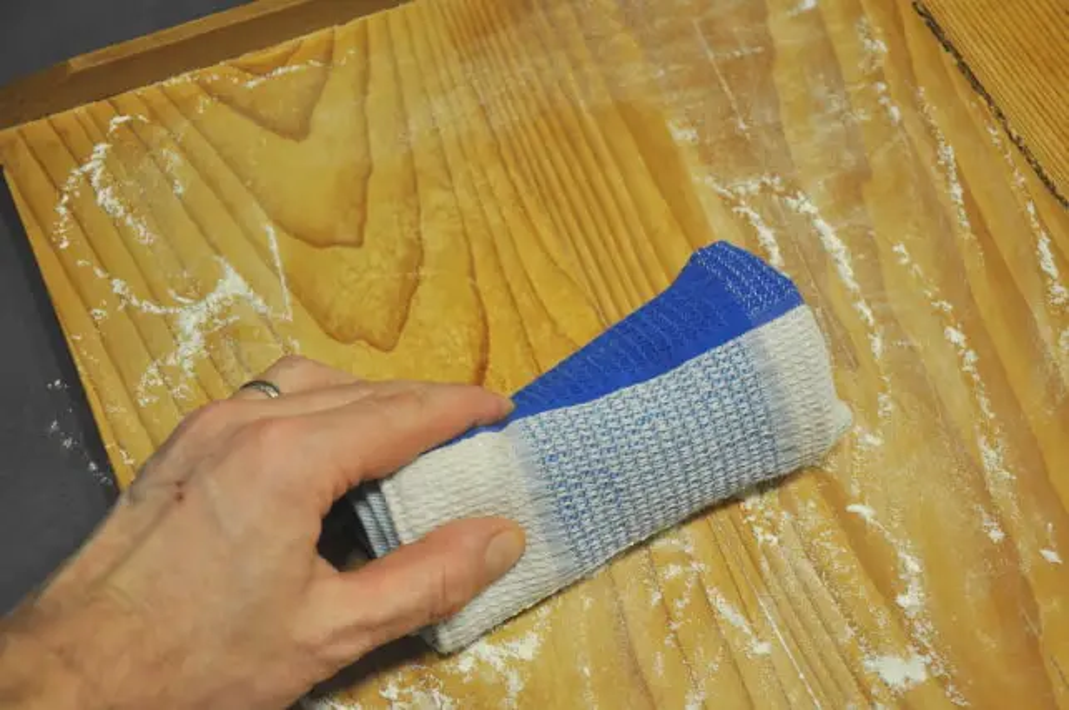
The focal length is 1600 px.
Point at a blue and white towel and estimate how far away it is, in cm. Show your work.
Location: (629, 436)
Edge pixels: (376, 552), (815, 323)
Size in pixels = sqrt((815 - 376)^2 + (552 - 323)^2) = 495 px
Actual size ≈ 18.5 cm
Depth = focal length * actual size / size in pixels = 1600 * 18.5 / 495 = 59.8 cm
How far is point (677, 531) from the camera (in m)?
0.63
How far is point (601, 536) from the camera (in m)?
0.60
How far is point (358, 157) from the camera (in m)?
0.70
